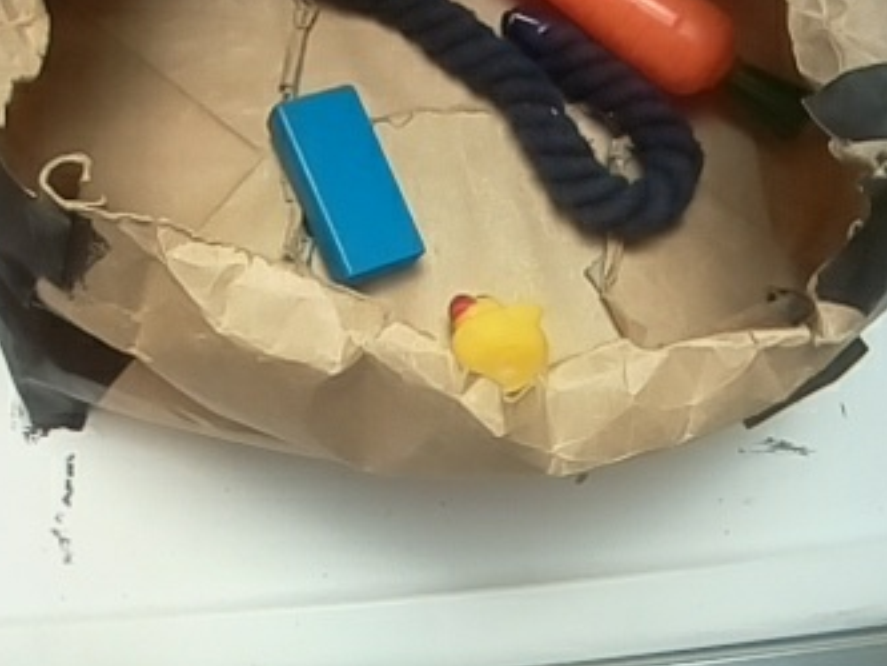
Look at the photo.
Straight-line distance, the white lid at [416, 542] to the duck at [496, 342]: 71 mm.
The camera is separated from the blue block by 289 mm.
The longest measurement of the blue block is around 68 mm.
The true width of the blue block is 33 mm.
